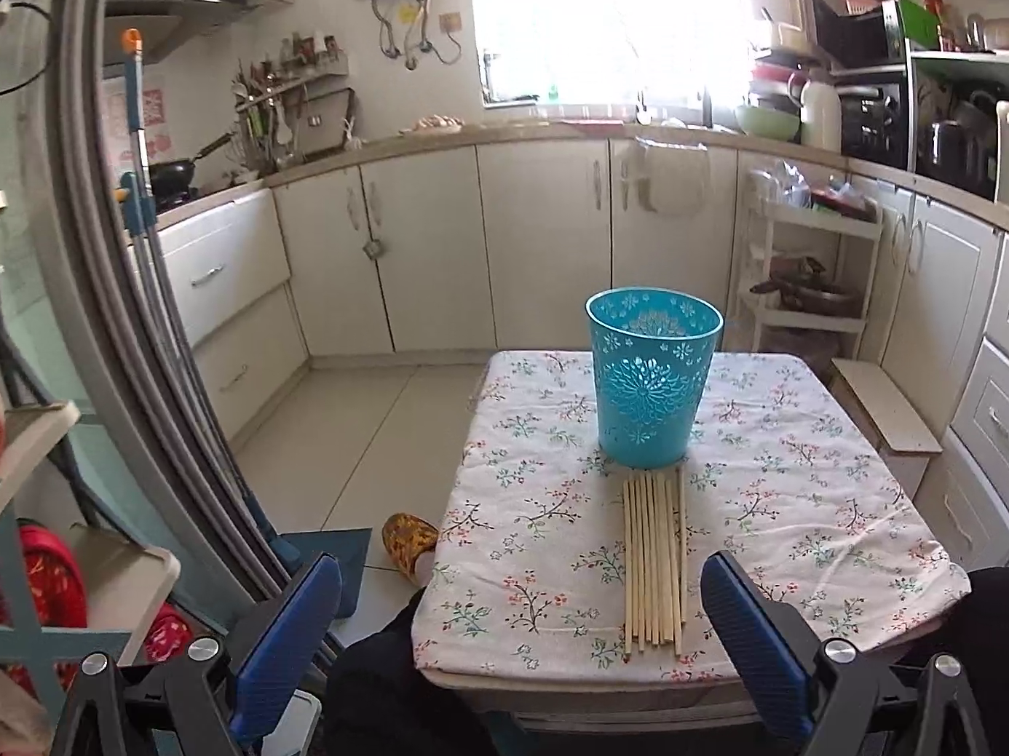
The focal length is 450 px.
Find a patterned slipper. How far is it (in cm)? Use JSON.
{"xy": [410, 535], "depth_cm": 87.6}
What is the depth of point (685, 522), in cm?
39.8
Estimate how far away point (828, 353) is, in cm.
109.0
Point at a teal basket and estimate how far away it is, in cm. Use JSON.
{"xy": [652, 338], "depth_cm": 36.1}
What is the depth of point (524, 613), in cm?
33.2
